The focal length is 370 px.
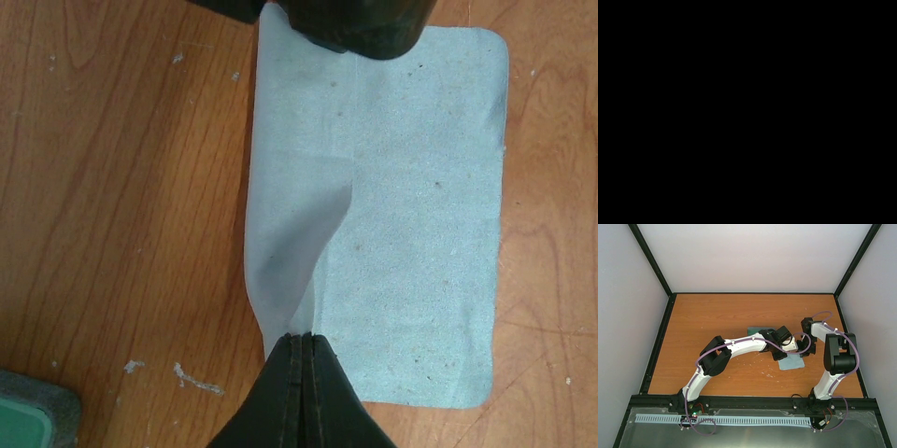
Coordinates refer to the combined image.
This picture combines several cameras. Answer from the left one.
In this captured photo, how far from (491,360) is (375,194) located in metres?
0.074

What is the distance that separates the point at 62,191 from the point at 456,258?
148mm

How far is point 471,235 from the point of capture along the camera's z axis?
0.133 metres

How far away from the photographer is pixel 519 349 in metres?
0.132

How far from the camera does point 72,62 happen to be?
0.452 feet

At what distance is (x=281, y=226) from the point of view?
5.23 inches

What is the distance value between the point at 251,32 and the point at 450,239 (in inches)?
4.22

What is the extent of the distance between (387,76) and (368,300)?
8.3 cm

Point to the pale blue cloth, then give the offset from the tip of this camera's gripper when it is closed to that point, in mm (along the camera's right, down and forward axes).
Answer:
[412, 187], offset (41, -49, 38)

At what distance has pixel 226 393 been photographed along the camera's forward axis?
0.436ft

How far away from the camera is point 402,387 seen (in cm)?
13.1

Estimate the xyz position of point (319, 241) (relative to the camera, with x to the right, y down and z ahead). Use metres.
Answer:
(0.009, 0.006, 0.133)

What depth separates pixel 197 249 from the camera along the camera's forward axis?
135mm

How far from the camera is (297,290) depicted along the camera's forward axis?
13.1 centimetres

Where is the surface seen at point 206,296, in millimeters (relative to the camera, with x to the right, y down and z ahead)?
(-33, 26, 134)
